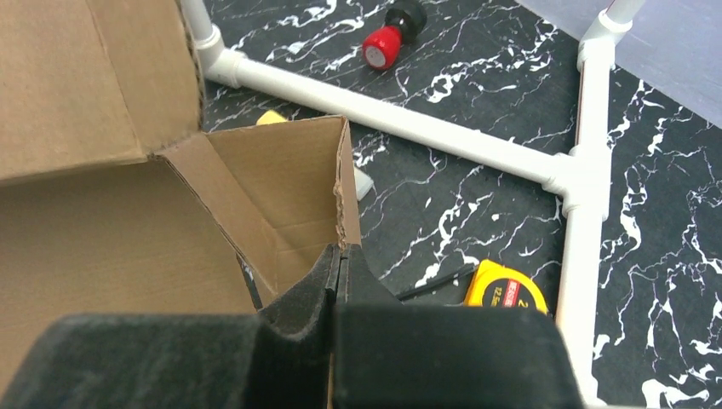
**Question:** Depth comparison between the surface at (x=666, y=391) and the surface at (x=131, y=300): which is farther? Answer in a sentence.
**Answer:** Of the two, the surface at (x=666, y=391) and the surface at (x=131, y=300), the farther is the surface at (x=666, y=391).

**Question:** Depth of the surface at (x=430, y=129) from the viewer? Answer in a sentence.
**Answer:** The surface at (x=430, y=129) has a depth from the camera of 32.7 cm.

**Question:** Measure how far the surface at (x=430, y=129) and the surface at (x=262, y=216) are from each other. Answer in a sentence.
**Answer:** The surface at (x=262, y=216) lies at a distance from the surface at (x=430, y=129) of about 19.2 cm.

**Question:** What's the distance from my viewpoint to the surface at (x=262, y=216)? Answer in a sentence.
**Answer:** In this image, the depth of the surface at (x=262, y=216) is roughly 18.8 cm.

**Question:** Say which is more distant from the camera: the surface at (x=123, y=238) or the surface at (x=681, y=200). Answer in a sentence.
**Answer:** Of the surface at (x=123, y=238) and the surface at (x=681, y=200), the one farther from the camera is the surface at (x=681, y=200).

